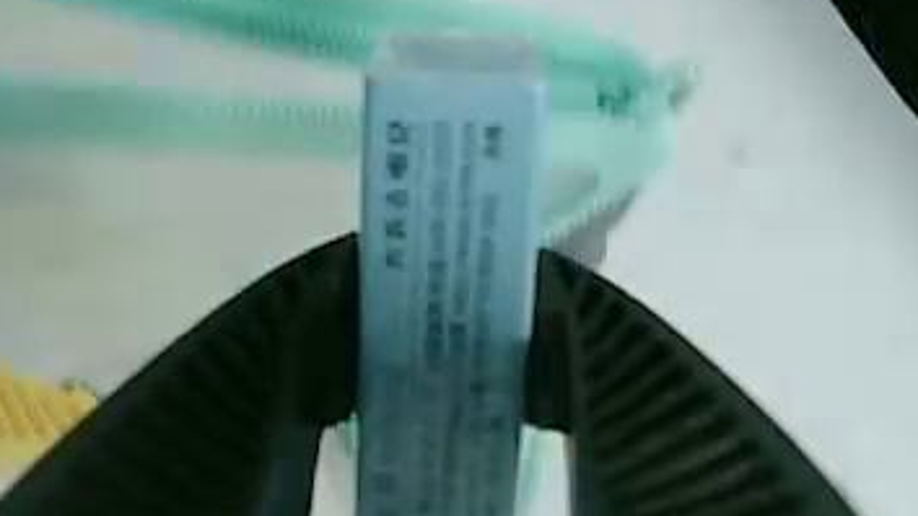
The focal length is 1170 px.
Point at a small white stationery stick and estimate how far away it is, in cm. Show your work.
Location: (449, 167)
Edges: (361, 334), (527, 347)
Size in pixels = √((527 − 361)² + (347 − 334)²) = 167 px
Physical size ≈ 1.7 cm
Depth = focal length × physical size ÷ size in pixels = 1170 × 1.7 ÷ 167 = 11.9 cm
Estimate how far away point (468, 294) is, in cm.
11.8
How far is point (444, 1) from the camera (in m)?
0.441
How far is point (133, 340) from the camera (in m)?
0.331
